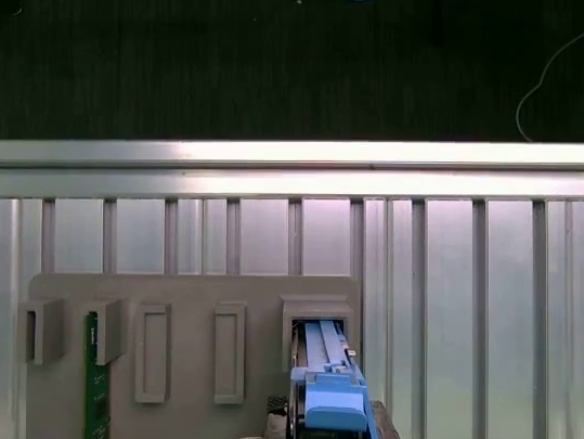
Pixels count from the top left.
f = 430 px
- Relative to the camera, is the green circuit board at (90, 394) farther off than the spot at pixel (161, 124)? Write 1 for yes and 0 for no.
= 0
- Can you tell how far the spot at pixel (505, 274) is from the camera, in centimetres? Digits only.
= 27.4
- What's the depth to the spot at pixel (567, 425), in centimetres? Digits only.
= 27.1
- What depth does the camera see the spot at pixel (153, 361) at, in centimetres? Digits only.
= 25.8
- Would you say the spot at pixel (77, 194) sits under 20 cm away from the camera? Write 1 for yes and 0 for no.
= 0
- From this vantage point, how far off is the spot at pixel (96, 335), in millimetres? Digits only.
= 247
